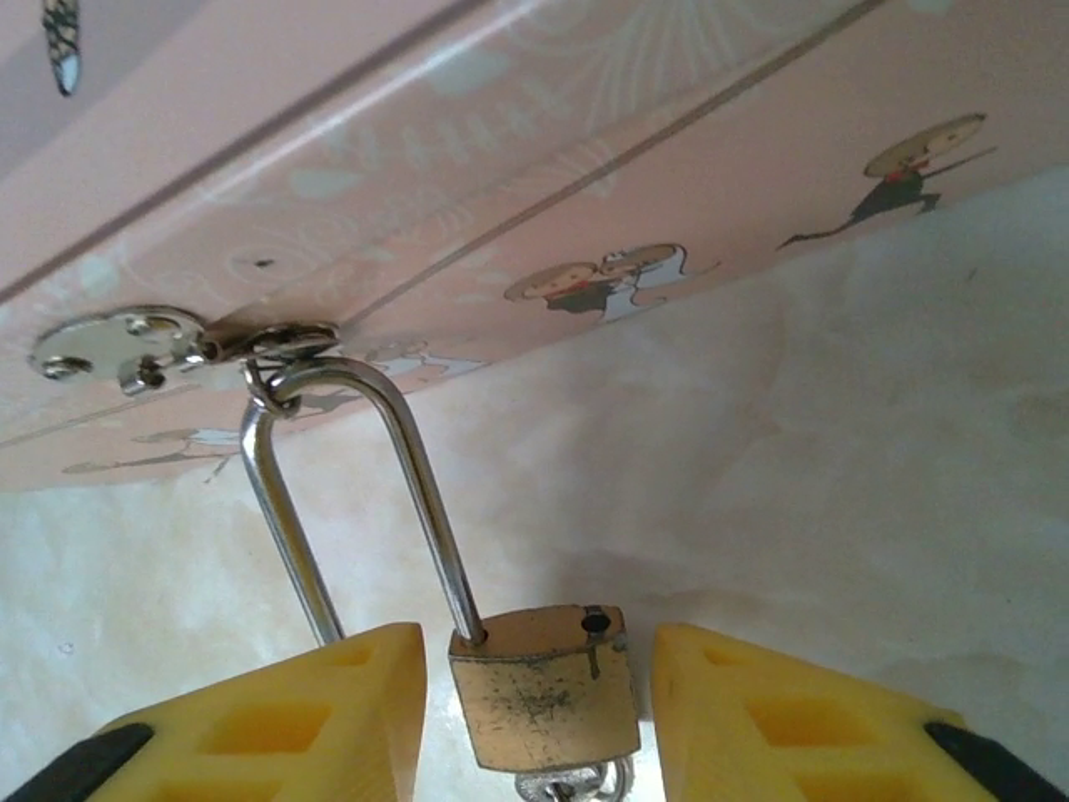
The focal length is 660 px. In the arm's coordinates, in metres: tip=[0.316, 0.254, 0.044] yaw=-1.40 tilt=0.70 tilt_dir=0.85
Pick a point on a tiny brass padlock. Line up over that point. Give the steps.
Tiny brass padlock: at (543, 692)
Going straight down, the gripper lands at: (587, 628)
Gap right in the picture ≈ -0.006 m
Gap up in the picture ≈ -0.010 m
Picture right, in the arm's axes = (cos(yaw), sin(yaw)) = (cos(-1.40), sin(-1.40)) = (0.170, -0.985)
Picture up, in the arm's axes = (-sin(yaw), cos(yaw)) = (0.985, 0.170)
Move = gap right × picture right + gap up × picture up = -0.006 × (0.170, -0.985) + (-0.010) × (0.985, 0.170) = (-0.011, 0.004) m
Goal = tip + move = (0.316, 0.254) + (-0.011, 0.004) = (0.305, 0.258) m
Length of the move = √((-0.011)² + 0.004²) = 0.012 m
Lined up before moving (within 0.02 m)? 0.012 < 0.02, so yes
